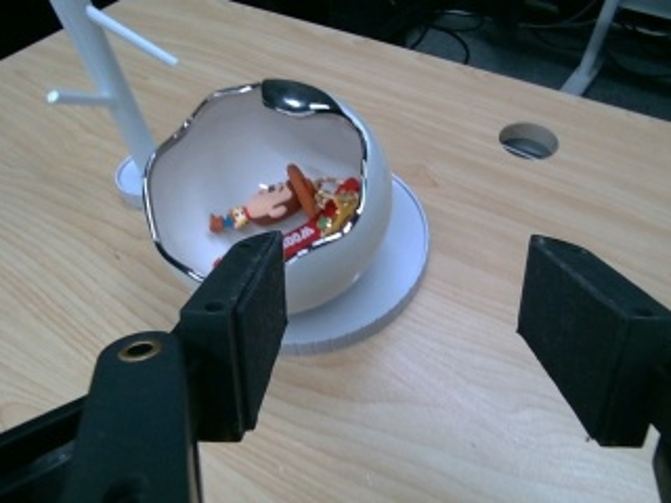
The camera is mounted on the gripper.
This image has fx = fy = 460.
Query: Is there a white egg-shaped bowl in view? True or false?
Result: true
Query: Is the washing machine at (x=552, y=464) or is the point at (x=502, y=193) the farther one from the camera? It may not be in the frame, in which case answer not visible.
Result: not visible
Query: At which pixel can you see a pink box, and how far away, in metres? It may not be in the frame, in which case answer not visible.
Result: not visible
